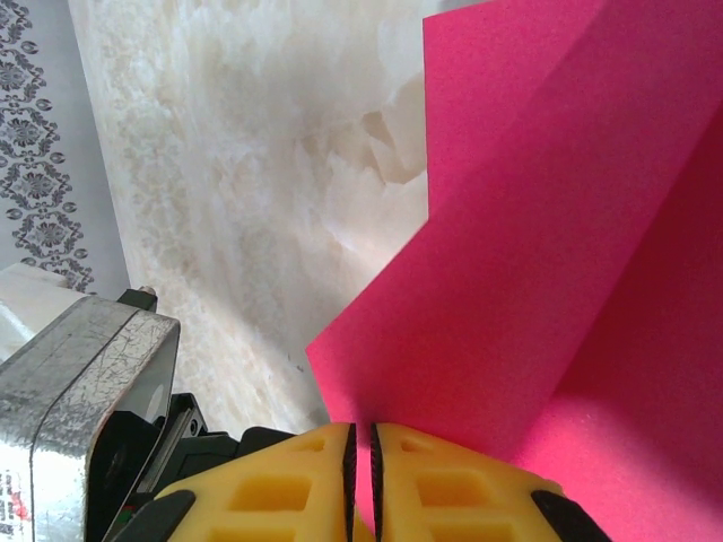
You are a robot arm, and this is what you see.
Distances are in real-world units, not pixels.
- direct distance the point at column 242, row 443–the point at column 245, row 498: 3.3 inches
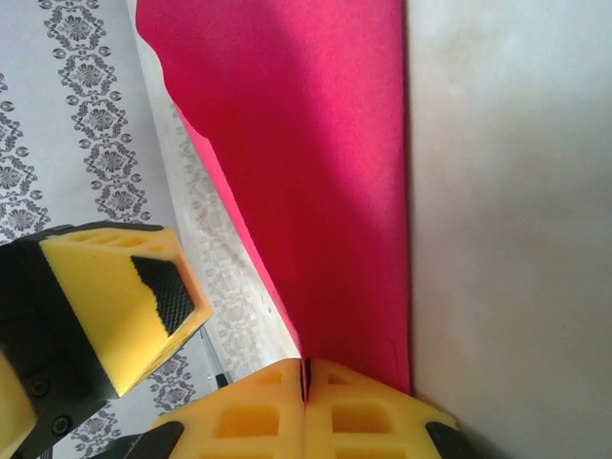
- direct distance the point at column 130, row 62–the point at column 441, row 313: 23.8 inches
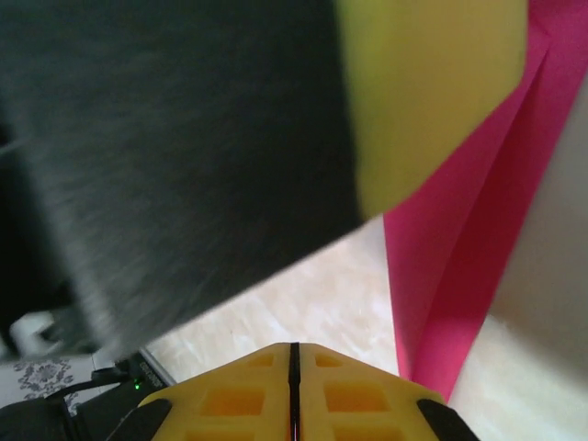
- direct distance the point at column 72, row 37–the point at column 231, row 412: 2.6 inches
